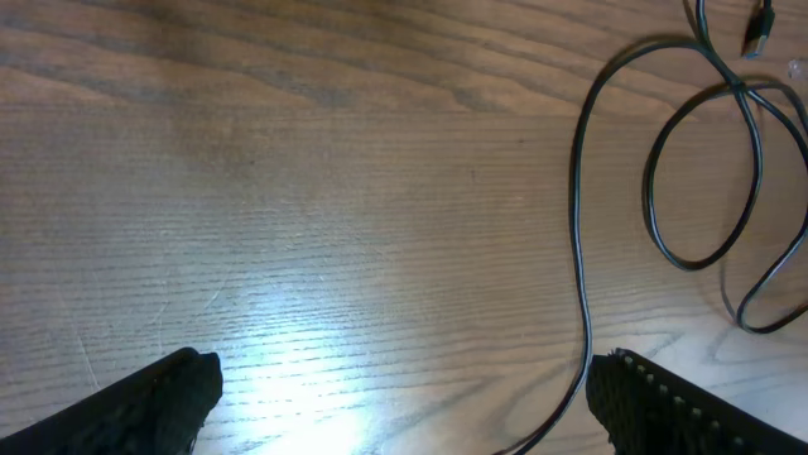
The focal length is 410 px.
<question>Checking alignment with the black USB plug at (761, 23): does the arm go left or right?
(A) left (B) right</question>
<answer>B</answer>
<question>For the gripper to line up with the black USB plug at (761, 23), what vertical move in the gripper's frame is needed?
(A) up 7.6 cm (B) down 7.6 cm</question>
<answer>A</answer>
